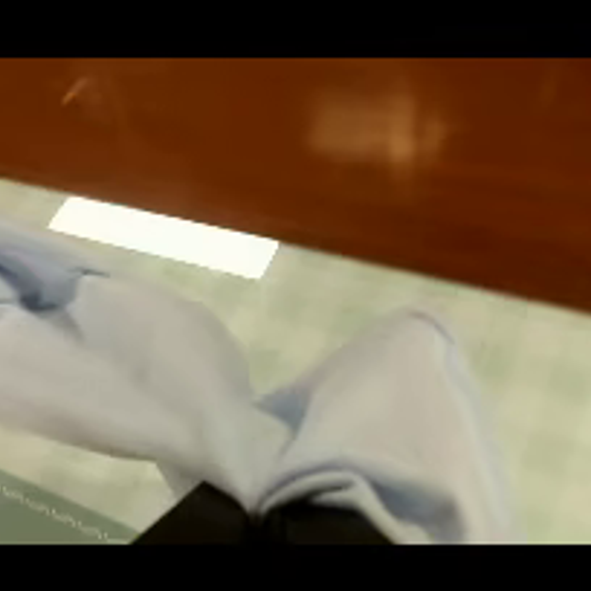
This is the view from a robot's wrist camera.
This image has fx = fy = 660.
The spot at pixel <572, 505> or the spot at pixel <88, 166>, farther from camera?

the spot at pixel <88, 166>

Now find how far the spot at pixel <572, 479> is from the spot at pixel <572, 505>.

23 mm

Let me know the depth of the spot at pixel <221, 149>.

787 mm

What's the distance to the spot at pixel <314, 126> from the camera position?

732 mm

